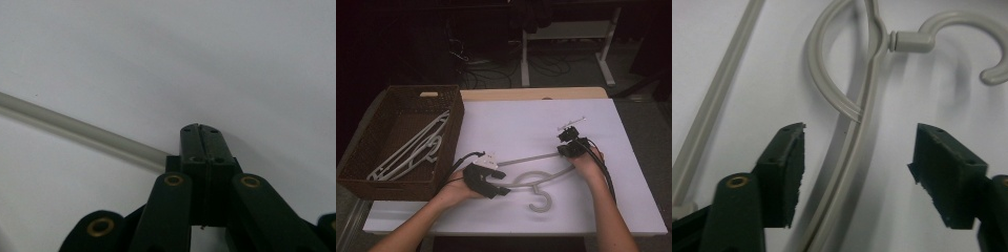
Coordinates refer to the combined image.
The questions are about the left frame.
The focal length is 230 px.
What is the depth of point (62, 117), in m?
0.121
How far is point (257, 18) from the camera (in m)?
0.142
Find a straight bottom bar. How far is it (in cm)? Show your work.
Pixel: (52, 122)
Edge pixels: (54, 133), (61, 114)
Apparent span = sqrt((61 - 54)^2 + (133 - 114)^2) = 20 px
Actual span ≈ 1.1 cm
Depth = focal length * actual span / apparent span = 230 * 1.1 / 20 = 12.7 cm
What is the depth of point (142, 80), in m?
0.128
